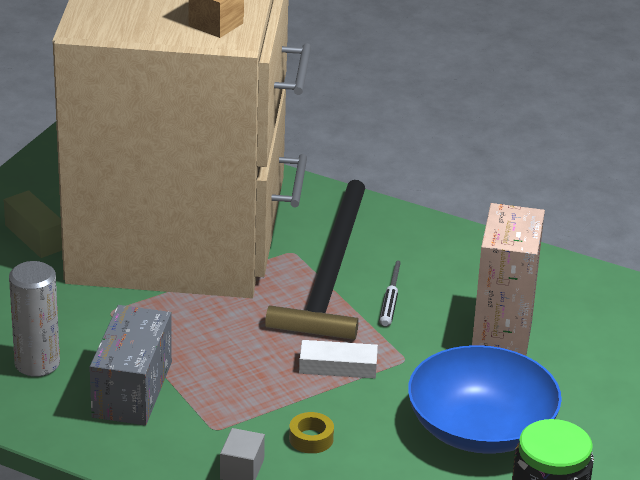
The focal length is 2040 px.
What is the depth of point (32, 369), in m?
2.375
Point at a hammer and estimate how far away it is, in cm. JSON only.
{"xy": [325, 280], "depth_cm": 252.1}
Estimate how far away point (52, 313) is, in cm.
234.5
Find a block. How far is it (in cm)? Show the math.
Location: (338, 359)
Edge pixels: (300, 356), (376, 361)
Span in pixels = √((376 - 300)² + (361 - 356)²) = 76 px
Actual span ≈ 8.9 cm
Distance = focal length × actual span / span in pixels = 2040 × 8.9 / 76 = 238.9 cm
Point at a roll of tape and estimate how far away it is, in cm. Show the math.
Location: (311, 440)
Edge pixels: (289, 433), (333, 433)
Span in pixels = 333 - 289 = 44 px
Actual span ≈ 4.9 cm
Distance = focal length × actual span / span in pixels = 2040 × 4.9 / 44 = 227.2 cm
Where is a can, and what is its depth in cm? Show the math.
Location: (34, 318)
Edge pixels: (31, 261), (37, 376)
Span in pixels = √((37 - 31)² + (376 - 261)²) = 115 px
Actual span ≈ 14.0 cm
Distance = focal length × actual span / span in pixels = 2040 × 14.0 / 115 = 248.3 cm
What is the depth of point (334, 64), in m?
4.556
